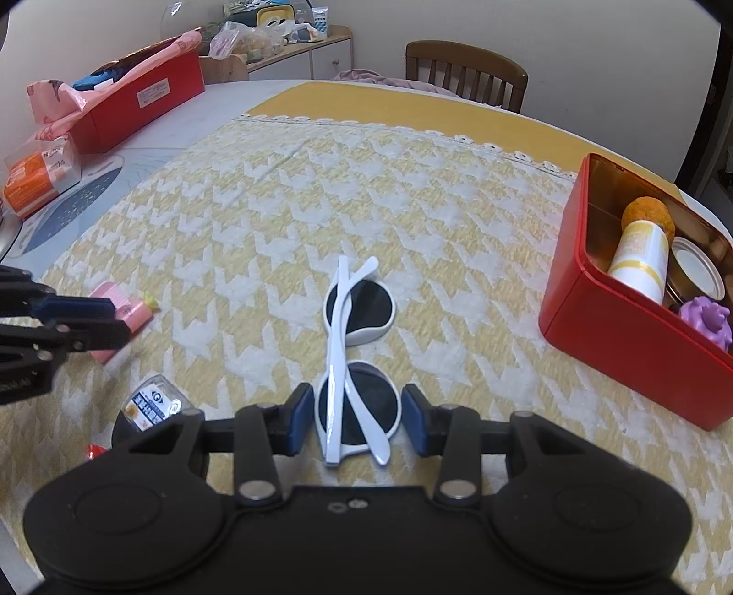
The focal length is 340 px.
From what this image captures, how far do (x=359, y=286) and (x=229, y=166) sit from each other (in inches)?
8.73

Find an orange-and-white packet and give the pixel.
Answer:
(41,174)

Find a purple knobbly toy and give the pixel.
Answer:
(706,315)

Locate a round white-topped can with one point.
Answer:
(696,270)

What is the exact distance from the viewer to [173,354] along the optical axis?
188mm

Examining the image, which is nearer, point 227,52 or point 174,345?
point 174,345

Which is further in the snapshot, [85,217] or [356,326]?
[85,217]

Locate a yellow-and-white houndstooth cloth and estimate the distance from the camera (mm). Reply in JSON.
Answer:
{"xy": [274, 206], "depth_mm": 275}

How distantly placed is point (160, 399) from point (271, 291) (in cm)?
10.0

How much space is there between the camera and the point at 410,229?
25.3cm

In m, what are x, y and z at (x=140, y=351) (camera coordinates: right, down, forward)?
(-0.143, 0.025, 0.189)

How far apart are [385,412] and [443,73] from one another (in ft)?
3.908

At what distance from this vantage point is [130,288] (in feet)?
0.734

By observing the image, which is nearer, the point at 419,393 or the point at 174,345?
the point at 419,393

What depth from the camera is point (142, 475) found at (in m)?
0.053

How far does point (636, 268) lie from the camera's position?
0.158m

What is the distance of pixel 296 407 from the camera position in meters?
0.113

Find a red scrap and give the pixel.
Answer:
[95,450]

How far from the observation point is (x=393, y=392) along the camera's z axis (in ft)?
0.513

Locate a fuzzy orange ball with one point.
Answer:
(648, 212)

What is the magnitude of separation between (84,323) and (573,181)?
0.444 meters

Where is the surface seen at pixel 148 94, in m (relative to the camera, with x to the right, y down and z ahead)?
(-0.403, -0.417, 0.456)

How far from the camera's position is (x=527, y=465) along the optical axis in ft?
0.203
